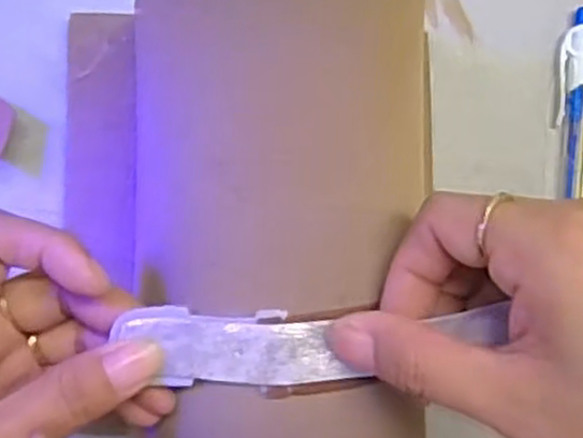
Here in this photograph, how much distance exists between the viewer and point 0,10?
13.23 inches

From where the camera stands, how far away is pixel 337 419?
0.820ft

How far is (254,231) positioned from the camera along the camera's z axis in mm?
264

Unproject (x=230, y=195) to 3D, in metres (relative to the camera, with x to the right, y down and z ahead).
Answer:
(-0.021, -0.008, 0.269)

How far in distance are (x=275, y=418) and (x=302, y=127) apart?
0.308 feet

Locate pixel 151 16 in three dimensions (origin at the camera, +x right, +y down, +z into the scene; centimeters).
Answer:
(-5.1, -7.4, 27.9)

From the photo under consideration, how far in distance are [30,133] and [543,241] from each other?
0.232 metres

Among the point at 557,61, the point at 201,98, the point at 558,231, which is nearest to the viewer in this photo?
the point at 558,231

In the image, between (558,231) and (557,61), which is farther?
(557,61)

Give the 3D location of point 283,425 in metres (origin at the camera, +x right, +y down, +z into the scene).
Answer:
(-0.002, 0.062, 0.247)

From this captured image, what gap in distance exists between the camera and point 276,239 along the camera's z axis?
261mm

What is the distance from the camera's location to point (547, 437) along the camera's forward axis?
0.204 metres

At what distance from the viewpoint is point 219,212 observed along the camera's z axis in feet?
0.880

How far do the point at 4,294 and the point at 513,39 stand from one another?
0.254m

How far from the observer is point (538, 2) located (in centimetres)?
37.0

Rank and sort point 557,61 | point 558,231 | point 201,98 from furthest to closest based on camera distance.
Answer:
point 557,61, point 201,98, point 558,231

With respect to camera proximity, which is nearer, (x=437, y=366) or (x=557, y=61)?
(x=437, y=366)

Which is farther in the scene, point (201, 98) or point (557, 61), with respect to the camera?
point (557, 61)

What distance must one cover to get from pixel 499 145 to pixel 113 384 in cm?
21.6

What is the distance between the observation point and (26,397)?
23.9 centimetres

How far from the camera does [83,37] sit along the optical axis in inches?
13.11

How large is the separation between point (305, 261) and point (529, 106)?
0.578ft
